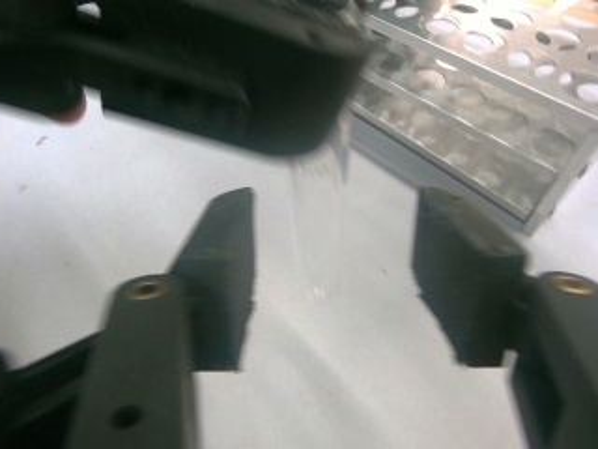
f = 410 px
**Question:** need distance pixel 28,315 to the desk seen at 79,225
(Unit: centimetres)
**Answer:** 5.3 centimetres

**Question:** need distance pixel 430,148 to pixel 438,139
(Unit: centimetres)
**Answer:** 0.8 centimetres

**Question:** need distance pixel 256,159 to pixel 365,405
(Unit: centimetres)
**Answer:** 14.9 centimetres

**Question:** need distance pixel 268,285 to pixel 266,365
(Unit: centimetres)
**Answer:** 3.8 centimetres

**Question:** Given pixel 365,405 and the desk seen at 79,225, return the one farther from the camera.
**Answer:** the desk seen at 79,225

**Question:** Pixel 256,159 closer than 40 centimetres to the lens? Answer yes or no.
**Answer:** yes

